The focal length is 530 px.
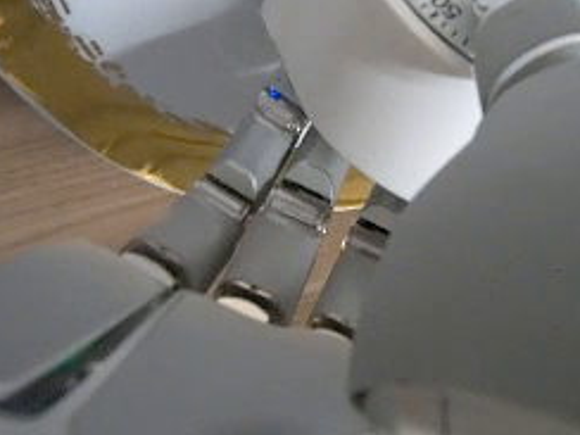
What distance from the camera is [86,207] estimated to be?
0.237m

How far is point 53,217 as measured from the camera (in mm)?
238

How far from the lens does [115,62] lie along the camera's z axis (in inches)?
7.21

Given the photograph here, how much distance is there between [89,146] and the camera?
197 mm

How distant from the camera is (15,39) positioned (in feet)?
0.551

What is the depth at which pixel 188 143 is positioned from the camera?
0.696 ft
